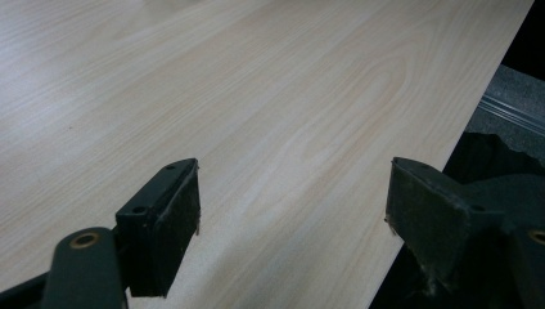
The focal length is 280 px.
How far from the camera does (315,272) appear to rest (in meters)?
0.126

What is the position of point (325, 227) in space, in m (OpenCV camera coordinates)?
(0.026, 0.036, 0.138)

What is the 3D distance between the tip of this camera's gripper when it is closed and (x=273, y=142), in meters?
0.056

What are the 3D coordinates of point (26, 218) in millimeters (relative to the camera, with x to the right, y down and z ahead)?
(-118, 30, 133)

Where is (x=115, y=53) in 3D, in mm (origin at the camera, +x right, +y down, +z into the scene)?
(-117, -75, 205)

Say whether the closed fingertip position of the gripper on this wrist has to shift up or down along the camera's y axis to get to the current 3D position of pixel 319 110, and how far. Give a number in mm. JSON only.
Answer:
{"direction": "up", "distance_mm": 37}

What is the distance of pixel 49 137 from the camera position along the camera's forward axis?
0.525 feet

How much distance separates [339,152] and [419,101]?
7.8 cm

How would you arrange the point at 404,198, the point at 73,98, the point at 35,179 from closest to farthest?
1. the point at 404,198
2. the point at 35,179
3. the point at 73,98

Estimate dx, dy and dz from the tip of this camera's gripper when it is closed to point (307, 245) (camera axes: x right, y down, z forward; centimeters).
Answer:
(0.7, 3.6, 2.0)

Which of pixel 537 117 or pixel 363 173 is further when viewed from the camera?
pixel 537 117

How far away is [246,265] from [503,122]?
55.27 inches

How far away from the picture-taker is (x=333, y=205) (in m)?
0.145

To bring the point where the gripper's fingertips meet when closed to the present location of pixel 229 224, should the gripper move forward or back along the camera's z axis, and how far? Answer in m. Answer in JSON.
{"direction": "forward", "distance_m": 0.023}

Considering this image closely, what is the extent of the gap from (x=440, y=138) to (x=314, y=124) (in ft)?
0.262

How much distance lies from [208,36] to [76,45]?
0.323ft

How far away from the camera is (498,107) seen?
3.879 feet

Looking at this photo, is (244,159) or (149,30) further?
(149,30)

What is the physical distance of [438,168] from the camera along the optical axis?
0.532ft

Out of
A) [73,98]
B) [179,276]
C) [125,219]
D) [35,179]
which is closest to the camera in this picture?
[125,219]

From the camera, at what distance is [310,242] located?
134 mm

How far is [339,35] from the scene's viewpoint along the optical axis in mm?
233

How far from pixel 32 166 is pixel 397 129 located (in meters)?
0.212

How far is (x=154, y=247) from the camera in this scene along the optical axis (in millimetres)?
65

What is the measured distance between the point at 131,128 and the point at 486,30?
306mm

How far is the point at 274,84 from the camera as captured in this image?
195mm

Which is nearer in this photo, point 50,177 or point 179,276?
point 179,276
